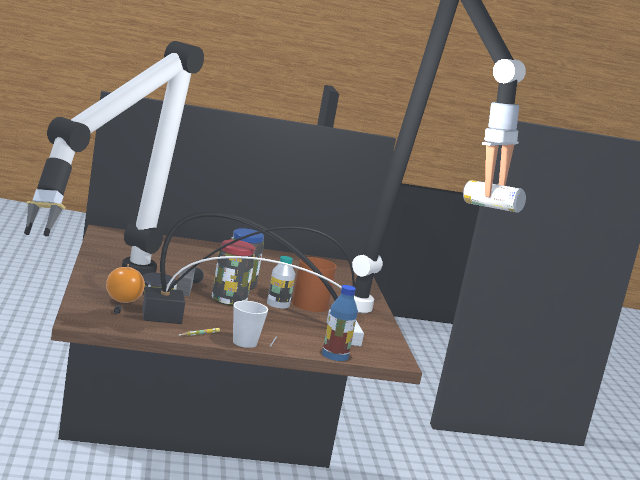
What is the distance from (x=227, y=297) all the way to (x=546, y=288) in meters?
1.40

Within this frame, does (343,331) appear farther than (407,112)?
No

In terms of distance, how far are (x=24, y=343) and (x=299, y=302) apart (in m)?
1.49

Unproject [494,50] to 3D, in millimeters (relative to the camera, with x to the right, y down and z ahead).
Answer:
(380, -412, 2257)

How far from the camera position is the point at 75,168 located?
5182 millimetres

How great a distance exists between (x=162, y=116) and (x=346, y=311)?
0.65 m

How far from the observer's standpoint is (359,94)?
507.4cm

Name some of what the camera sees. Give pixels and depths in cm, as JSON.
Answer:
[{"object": "bottle", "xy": [281, 284], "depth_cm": 245.3}, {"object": "mug", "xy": [312, 287], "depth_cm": 247.1}]

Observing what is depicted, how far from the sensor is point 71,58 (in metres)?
5.03

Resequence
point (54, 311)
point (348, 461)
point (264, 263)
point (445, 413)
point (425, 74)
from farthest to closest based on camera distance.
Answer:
point (54, 311)
point (445, 413)
point (348, 461)
point (264, 263)
point (425, 74)

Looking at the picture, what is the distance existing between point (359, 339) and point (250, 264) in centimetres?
31.3

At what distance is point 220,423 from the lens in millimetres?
3054

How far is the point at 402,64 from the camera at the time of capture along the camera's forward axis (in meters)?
5.03

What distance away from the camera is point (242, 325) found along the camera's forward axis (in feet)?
7.15

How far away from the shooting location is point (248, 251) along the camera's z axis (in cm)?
239.5

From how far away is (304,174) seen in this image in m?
2.86

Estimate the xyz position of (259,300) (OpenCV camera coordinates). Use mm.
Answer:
(-146, 146, 2496)

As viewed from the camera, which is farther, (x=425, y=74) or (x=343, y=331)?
(x=425, y=74)
